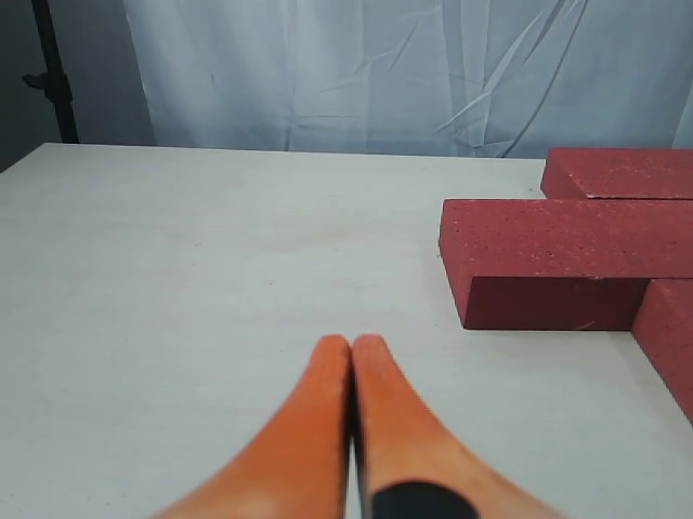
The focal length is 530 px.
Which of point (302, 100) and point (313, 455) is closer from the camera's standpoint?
point (313, 455)

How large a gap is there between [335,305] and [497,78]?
16.63 inches

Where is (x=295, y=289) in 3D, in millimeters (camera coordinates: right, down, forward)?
(-41, 45, 441)

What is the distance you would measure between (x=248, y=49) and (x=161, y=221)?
0.946ft

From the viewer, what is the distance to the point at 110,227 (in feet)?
1.716

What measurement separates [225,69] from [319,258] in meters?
0.367

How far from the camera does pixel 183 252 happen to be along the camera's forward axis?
48.7 centimetres

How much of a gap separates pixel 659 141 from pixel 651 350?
1.469 feet

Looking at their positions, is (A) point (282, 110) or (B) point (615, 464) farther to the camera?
(A) point (282, 110)

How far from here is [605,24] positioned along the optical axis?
0.655 m

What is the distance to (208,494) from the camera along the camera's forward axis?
2.47 inches

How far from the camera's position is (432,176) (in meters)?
0.638

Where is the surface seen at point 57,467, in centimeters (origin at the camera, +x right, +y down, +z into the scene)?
(-16.0, 13.0, 30.0)

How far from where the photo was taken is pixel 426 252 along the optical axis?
494mm

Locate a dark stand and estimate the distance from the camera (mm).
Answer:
(49,77), 727 mm

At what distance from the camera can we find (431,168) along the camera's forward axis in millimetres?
659

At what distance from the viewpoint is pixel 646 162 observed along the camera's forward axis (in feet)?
1.832

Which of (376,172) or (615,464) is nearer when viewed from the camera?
(615,464)
